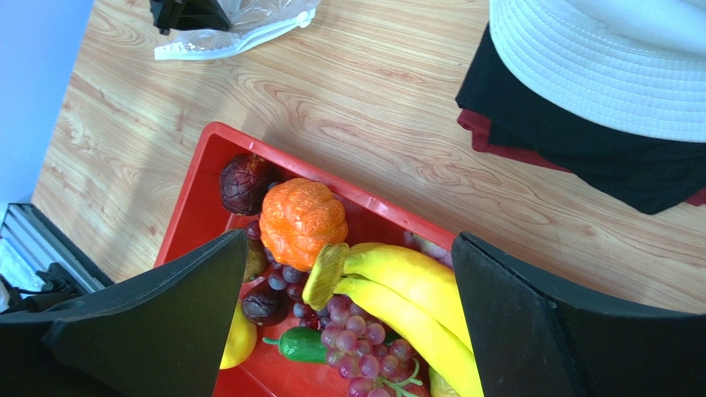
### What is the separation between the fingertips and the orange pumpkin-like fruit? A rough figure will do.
~14 centimetres

